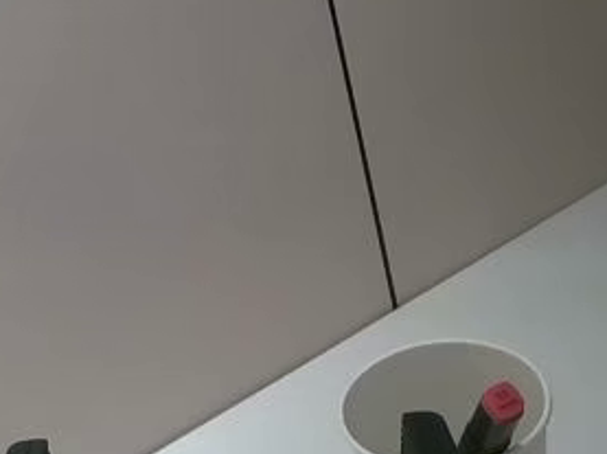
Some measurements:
viewer distance to the spot at (421, 95) - 0.59 metres
nearer the camera, the spot at (147, 91) or the spot at (340, 343) - the spot at (147, 91)
closest to lens, the spot at (139, 16) or the spot at (391, 161) - the spot at (139, 16)
viewer distance to the spot at (588, 121) - 0.70 metres
measured distance the spot at (121, 371) to the spot at (147, 91) - 0.17 metres
